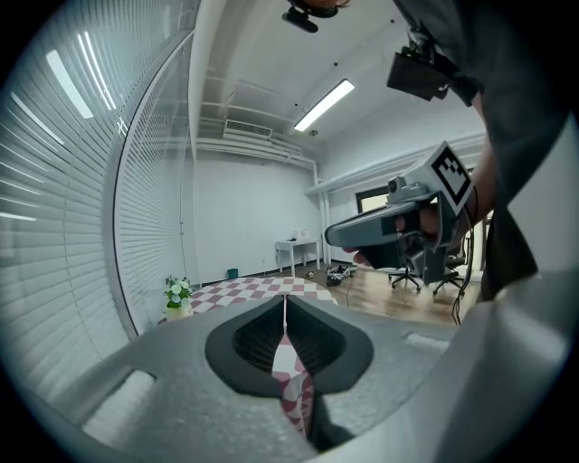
Compute the depth of the checked table located at (258, 290) in camera coordinates.
Around 2.3 feet.

Is the spot at (241, 191) less than 6 feet out from the lens? Yes or no?
No.

the spot at (308, 217) further from lens than the spot at (216, 175)
Yes or no?
Yes.

What depth does the camera see the spot at (335, 277) at?
Around 7.9 feet.

Which sits in front relative to the camera, the spot at (202, 134) or the spot at (325, 152)?
The spot at (202, 134).

Estimate how far from the lens the spot at (325, 154) is.
Around 11.1 feet.

